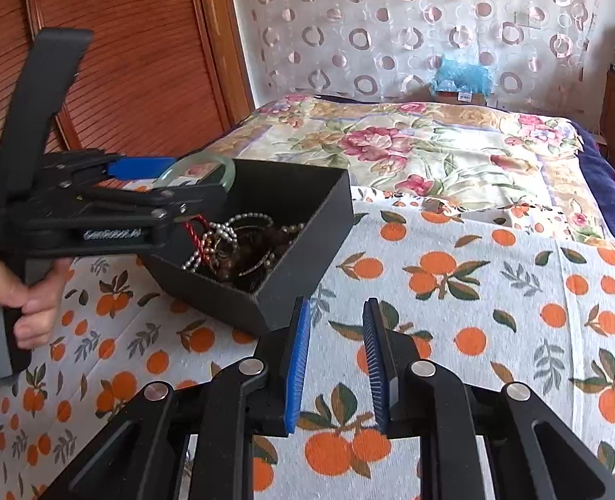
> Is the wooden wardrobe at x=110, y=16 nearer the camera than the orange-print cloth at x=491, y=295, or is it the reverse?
The orange-print cloth.
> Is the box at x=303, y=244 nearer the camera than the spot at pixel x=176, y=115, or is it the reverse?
The box at x=303, y=244.
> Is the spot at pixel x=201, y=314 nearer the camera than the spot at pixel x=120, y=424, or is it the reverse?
The spot at pixel x=120, y=424.
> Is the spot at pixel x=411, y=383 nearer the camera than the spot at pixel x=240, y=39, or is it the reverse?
The spot at pixel x=411, y=383.
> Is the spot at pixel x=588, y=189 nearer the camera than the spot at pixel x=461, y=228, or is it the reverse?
The spot at pixel x=461, y=228.
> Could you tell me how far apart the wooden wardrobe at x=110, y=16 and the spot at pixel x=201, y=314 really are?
106.0 cm.
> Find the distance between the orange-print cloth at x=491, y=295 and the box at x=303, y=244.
13.4 cm.
